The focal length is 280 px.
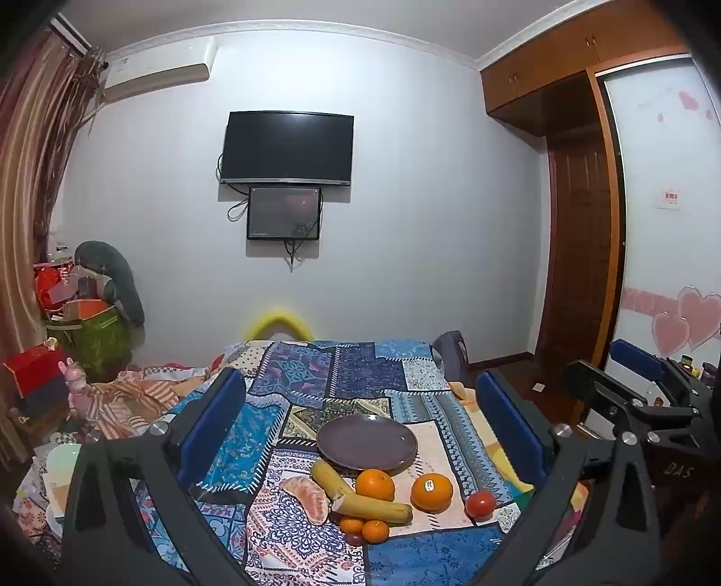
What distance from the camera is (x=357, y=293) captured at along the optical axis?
1645 mm

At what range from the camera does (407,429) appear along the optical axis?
524 millimetres

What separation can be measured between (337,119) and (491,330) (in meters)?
1.84

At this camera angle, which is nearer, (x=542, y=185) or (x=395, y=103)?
(x=395, y=103)

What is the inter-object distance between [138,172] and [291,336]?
1.42 metres

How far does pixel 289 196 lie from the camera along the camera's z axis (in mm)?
1376

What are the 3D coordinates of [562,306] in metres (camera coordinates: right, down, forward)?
(1.629, 0.128, 1.820)

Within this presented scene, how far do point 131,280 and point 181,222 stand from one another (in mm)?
463

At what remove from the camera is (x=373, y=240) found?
161.5cm

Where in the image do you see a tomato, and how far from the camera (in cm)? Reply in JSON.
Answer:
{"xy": [480, 503], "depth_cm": 29.3}

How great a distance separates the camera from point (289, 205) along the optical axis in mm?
1385

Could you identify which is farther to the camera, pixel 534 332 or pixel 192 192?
pixel 534 332

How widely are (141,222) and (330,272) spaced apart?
4.008ft

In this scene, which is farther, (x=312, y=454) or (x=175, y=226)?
(x=175, y=226)

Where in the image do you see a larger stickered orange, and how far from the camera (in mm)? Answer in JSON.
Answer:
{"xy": [432, 491], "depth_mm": 319}

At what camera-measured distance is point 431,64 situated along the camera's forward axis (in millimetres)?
1490

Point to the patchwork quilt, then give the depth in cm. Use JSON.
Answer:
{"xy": [315, 374], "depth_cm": 75.1}

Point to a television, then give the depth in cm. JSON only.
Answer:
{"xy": [286, 148], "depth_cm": 132.8}

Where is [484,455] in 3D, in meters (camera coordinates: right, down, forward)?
(0.243, 0.327, 0.438)

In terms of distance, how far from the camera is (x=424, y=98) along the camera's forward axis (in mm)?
1531

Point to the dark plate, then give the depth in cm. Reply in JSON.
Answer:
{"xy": [367, 444], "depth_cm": 48.7}

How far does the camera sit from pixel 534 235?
1.96 metres
